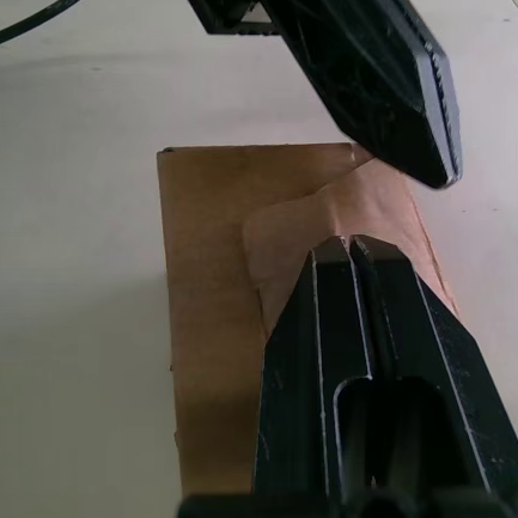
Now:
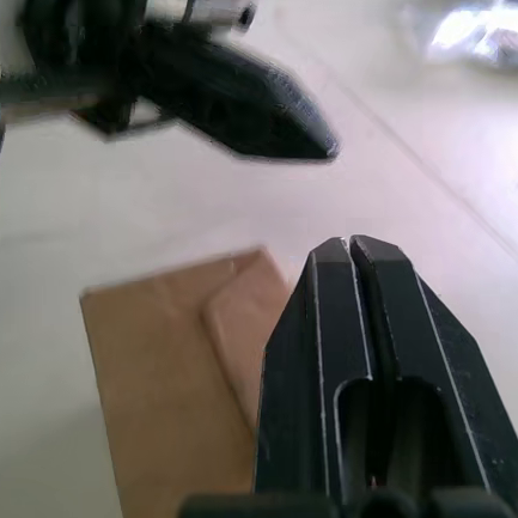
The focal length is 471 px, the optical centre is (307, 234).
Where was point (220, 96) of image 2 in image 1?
moved
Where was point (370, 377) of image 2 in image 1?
on the gripper
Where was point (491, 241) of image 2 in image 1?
out of view
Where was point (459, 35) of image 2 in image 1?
out of view
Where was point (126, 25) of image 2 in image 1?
out of view
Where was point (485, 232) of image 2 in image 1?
out of view
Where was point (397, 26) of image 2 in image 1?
out of view
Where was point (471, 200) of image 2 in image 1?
out of view
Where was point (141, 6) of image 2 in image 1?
out of view
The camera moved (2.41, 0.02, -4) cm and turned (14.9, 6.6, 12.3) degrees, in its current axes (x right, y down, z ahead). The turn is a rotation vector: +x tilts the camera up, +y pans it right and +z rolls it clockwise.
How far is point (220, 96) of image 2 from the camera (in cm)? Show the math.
In image 1: it moved, so can't triangulate
Estimated depth ≈ 14.5 cm
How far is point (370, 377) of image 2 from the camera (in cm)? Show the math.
In image 1: it moves with the camera, so can't triangulate
Estimated depth ≈ 6.0 cm
